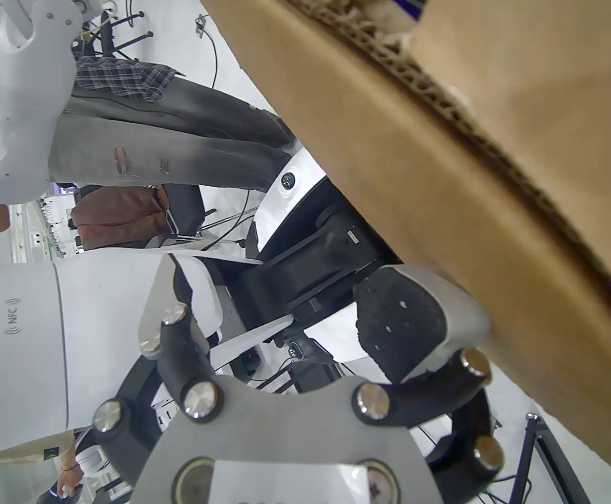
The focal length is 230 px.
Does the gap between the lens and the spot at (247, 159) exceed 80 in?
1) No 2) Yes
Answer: 1)
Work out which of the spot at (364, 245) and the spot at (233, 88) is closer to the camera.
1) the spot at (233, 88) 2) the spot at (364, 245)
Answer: 2)
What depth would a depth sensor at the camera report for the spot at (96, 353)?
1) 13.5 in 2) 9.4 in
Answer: 2)
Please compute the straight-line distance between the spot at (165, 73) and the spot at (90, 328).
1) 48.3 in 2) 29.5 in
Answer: 2)
